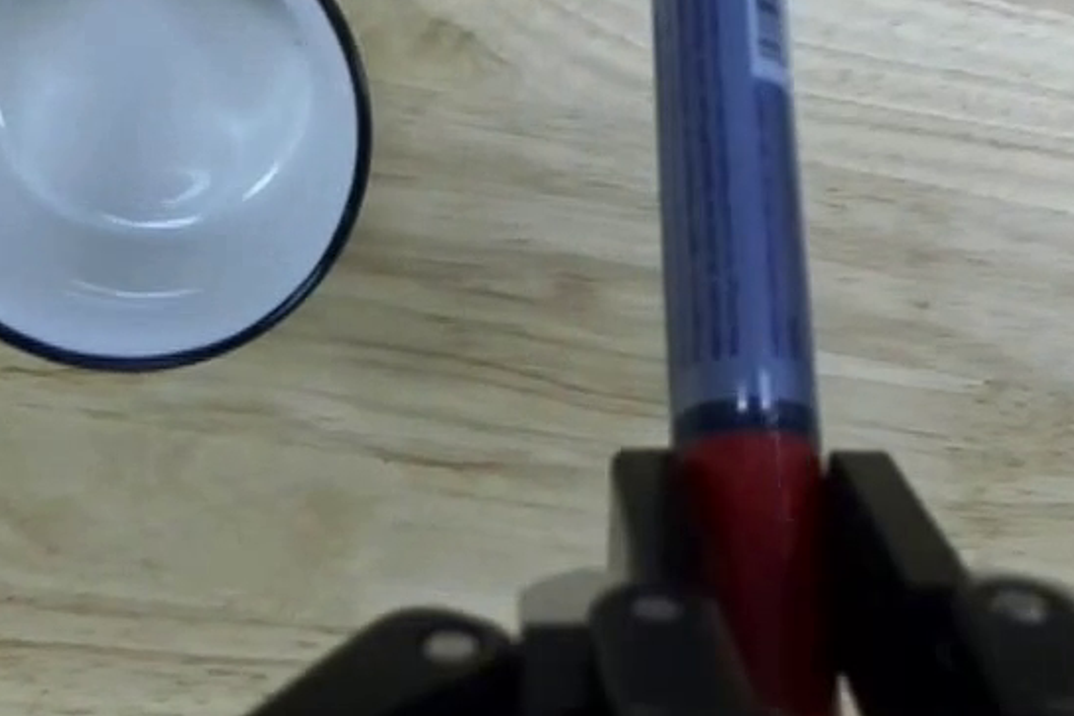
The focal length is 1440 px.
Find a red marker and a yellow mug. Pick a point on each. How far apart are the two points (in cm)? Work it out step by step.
Red marker: at (732, 139), depth ~ 18.1 cm
Yellow mug: at (133, 129), depth ~ 35.0 cm
Gap in the image plane ~ 12.2 cm
Depth gap = 35.0 - 18.1 = 16.9 cm
Straight-line distance = sqrt(gap in the image plane**2 + depth gap**2) = sqrt(12.2**2 + 16.9**2) = 20.8 cm
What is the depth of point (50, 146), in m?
0.34
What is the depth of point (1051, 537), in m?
0.44
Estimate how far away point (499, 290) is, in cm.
38.7
